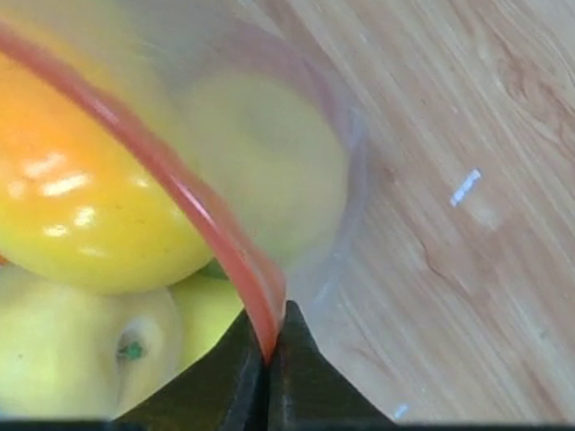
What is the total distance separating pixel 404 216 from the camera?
1.254 ft

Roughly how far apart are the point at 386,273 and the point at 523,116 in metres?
0.129

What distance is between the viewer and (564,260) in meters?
0.396

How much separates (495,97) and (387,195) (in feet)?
0.297

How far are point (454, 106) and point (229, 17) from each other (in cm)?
14.4

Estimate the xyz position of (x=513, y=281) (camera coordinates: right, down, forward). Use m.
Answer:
(0.142, 0.041, 0.392)

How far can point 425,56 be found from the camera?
381 mm

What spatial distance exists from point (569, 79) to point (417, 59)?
9.9cm

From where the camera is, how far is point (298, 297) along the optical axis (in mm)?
375

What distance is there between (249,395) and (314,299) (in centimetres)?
28.9

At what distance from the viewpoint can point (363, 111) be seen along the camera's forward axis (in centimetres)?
37.7

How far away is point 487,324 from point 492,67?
158 millimetres

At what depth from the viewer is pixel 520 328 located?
394 millimetres

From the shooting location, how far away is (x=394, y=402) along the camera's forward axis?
0.385 metres

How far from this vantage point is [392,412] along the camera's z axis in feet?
1.262

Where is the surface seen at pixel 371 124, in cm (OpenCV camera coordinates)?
(5.0, -5.4, 37.8)

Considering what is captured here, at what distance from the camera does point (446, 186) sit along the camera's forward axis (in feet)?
1.263

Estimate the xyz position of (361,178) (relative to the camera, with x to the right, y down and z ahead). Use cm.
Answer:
(4.5, -2.2, 37.9)
